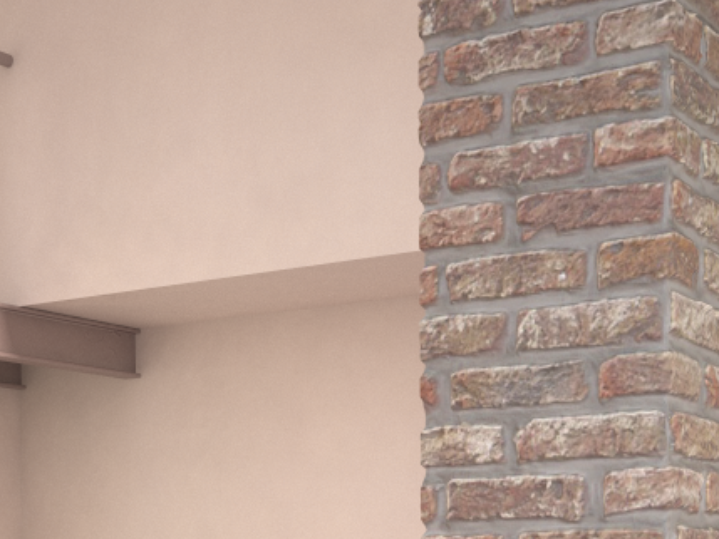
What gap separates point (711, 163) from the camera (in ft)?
7.34

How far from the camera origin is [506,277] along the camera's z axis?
7.28ft

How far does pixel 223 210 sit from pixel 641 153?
3571mm

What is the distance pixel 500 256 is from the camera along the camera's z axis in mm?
2225

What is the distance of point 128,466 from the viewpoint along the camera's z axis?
6.59 meters

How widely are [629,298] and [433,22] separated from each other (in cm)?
53

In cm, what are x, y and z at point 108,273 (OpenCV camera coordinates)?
(-94, 3, 587)

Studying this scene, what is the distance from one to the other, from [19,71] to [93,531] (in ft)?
6.28

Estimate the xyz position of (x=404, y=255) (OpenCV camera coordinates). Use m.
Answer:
(0.15, -0.04, 5.18)

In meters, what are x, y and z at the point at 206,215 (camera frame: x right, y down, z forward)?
(-0.54, -0.18, 5.64)

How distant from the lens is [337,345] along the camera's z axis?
607cm

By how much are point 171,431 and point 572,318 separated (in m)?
4.51

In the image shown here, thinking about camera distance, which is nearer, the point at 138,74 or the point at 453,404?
the point at 453,404

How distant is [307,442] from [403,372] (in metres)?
0.51

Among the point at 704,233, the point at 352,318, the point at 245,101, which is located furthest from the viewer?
the point at 352,318

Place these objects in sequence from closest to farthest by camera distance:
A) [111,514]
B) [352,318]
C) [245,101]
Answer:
[245,101] < [352,318] < [111,514]

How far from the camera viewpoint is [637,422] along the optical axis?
2.06 m

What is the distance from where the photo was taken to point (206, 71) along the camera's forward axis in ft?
18.8

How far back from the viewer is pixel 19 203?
20.3 feet

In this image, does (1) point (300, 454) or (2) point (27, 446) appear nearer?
(1) point (300, 454)

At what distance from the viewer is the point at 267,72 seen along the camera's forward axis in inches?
220

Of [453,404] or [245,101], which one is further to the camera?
[245,101]

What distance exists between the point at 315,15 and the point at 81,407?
7.28ft
